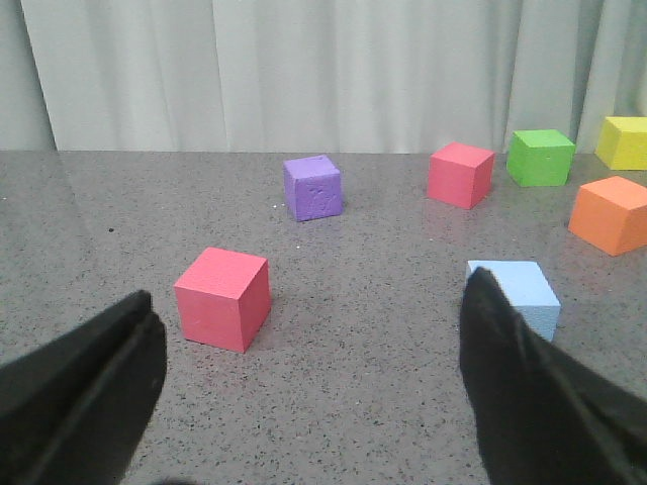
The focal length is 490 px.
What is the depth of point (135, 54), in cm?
74.5
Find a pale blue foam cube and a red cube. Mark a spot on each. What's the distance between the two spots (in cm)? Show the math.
Pale blue foam cube: pixel (524, 285), depth ≈ 40.8 cm
Red cube: pixel (223, 288), depth ≈ 40.7 cm
Difference in the image plane ≈ 24.6 cm
Depth difference = 40.8 − 40.7 = 0.1 cm
Distance = √(difference in the image plane² + depth difference²) = √(24.6² + 0.1²) = 24.6 cm
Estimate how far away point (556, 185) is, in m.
0.685
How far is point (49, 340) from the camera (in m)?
0.447
